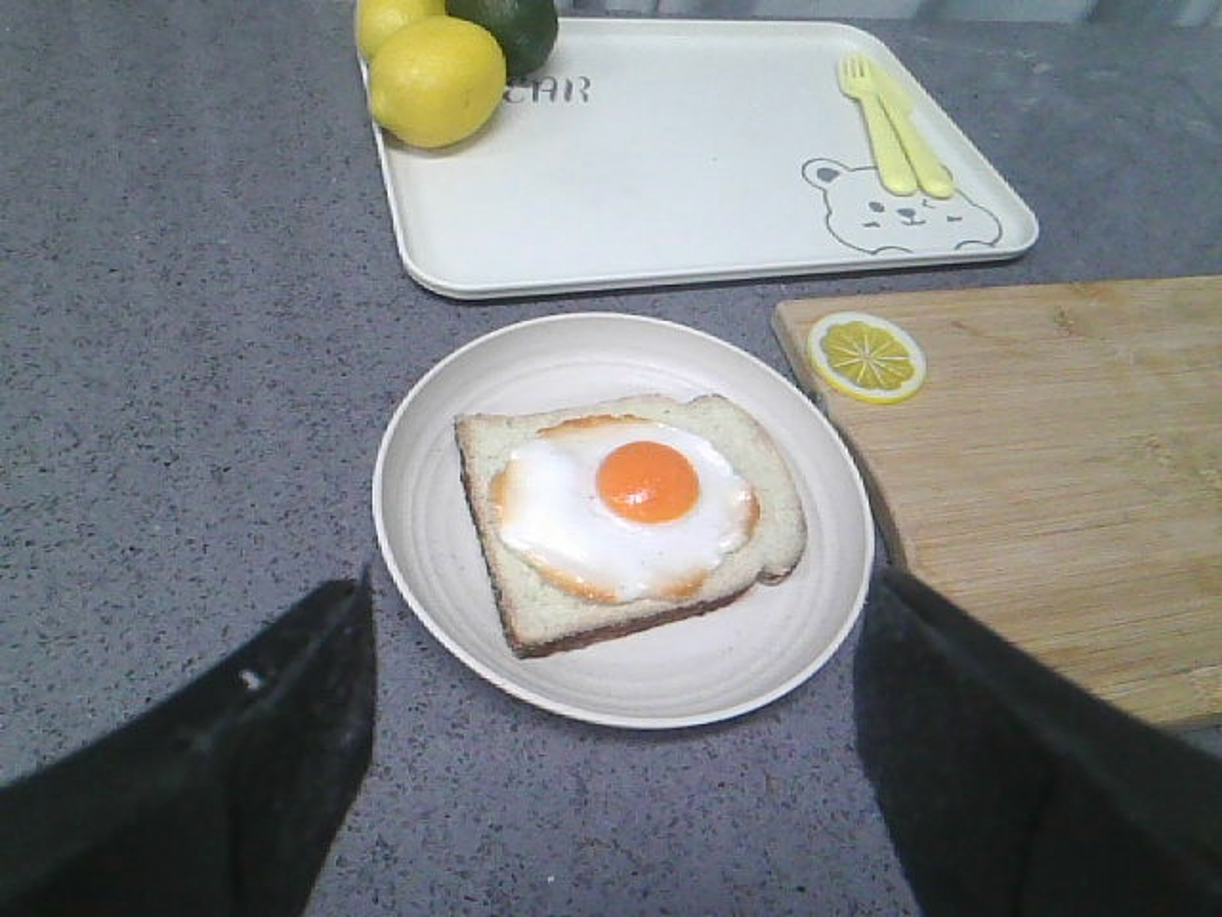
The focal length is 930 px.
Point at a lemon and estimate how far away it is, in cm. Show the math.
Location: (867, 358)
Edge pixels: (808, 338), (924, 376)
Span in the image = sqrt((924 - 808)**2 + (376 - 338)**2) = 122 px
Physical span ~ 6.1 cm
Distance = focal length * physical span / span in the image = 930 * 6.1 / 122 = 46.5 cm
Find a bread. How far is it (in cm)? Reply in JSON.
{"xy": [545, 619], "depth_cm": 33.8}
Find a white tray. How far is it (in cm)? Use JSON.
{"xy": [676, 151], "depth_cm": 58.8}
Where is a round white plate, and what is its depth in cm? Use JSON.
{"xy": [715, 667], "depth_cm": 35.1}
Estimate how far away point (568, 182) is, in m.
0.543
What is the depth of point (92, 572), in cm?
34.2
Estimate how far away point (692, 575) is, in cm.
35.6
